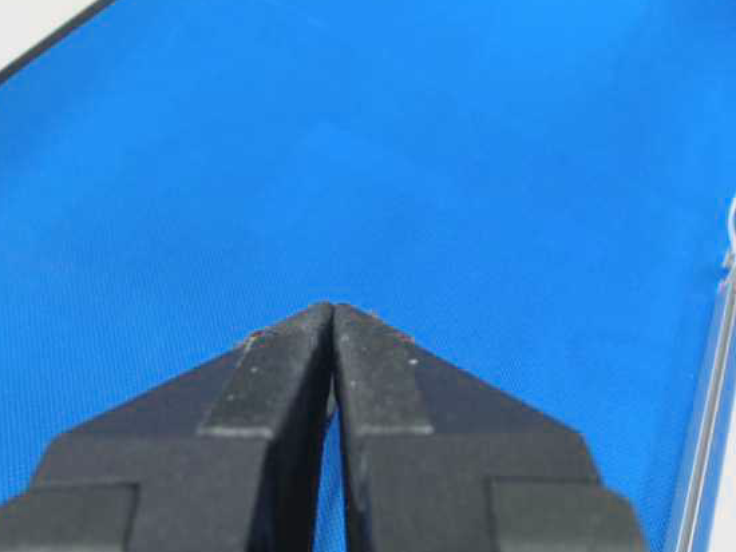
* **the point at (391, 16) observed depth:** 396 millimetres
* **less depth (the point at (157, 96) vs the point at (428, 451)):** The point at (428, 451)
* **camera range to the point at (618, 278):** 322 millimetres
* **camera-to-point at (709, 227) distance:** 353 millimetres
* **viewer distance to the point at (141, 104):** 319 millimetres
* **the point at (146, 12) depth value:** 354 millimetres
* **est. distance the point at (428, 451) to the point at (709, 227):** 306 millimetres
